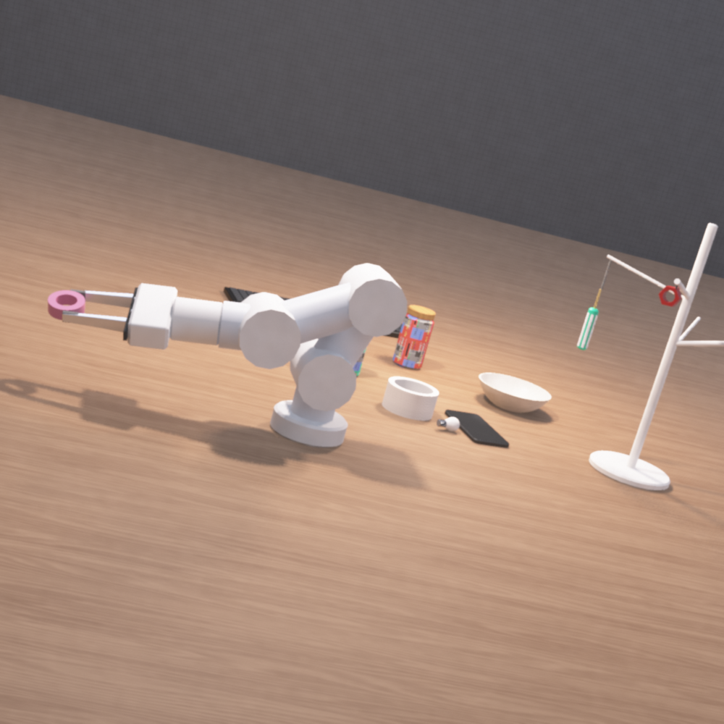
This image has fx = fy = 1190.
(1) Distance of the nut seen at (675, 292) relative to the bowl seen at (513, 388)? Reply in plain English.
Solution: I'd say 1.8 feet.
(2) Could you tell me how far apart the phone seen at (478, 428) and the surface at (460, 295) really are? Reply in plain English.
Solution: The distance is about 4.3 feet.
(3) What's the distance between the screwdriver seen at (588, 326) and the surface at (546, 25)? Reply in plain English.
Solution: Roughly 11.3 feet.
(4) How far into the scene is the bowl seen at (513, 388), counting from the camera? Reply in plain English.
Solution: About 8.2 feet from the camera.
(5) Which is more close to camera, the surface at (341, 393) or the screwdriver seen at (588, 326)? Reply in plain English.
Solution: The surface at (341, 393), I think.
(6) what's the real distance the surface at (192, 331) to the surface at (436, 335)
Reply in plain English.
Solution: approx 3.8 feet
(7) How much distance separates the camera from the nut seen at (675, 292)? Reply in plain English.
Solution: About 6.7 feet.
